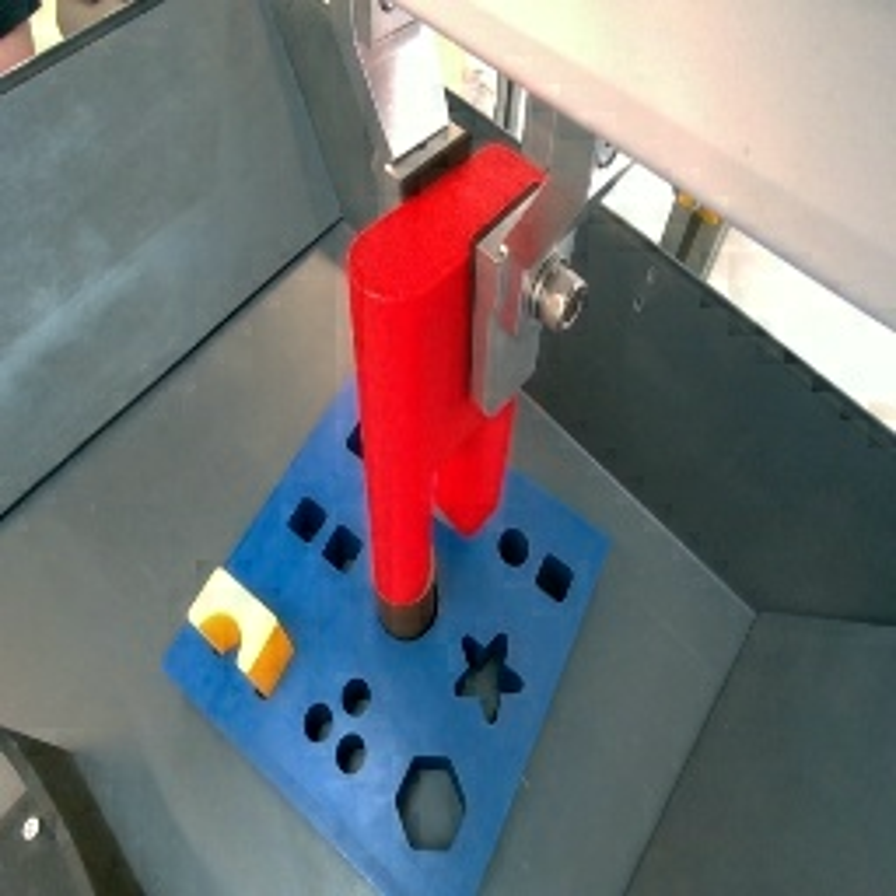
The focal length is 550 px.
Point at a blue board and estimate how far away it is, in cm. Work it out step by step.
Location: (407, 757)
Endpoints: (242, 544), (534, 738)
Size in pixels = sqrt((534 - 242)^2 + (738 - 544)^2) = 351 px
Real size: about 22.5 cm
Distance from the camera = focal length * real size / size in pixels = 550 * 22.5 / 351 = 35.3 cm
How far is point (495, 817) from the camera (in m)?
0.33
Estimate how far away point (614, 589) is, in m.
0.44
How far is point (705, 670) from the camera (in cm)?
41.6
